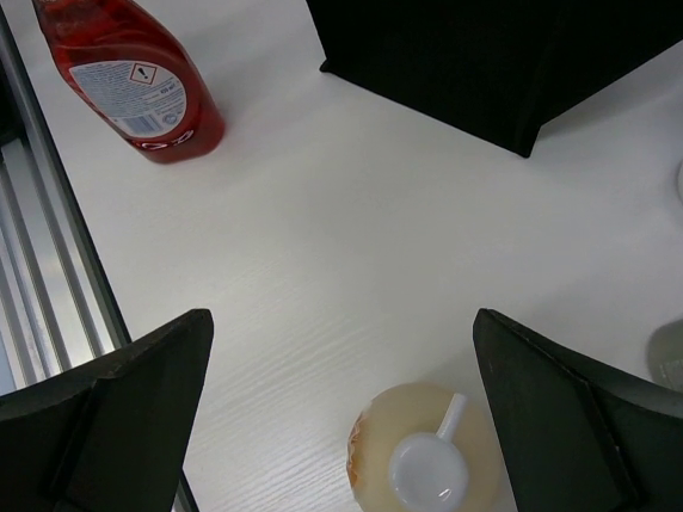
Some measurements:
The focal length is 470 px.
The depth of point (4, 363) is 39.5 centimetres.
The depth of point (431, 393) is 23.2 centimetres.
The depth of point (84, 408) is 8.1 centimetres.
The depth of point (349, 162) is 41.3 centimetres.
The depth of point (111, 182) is 44.0 centimetres.
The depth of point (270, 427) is 34.9 centimetres.
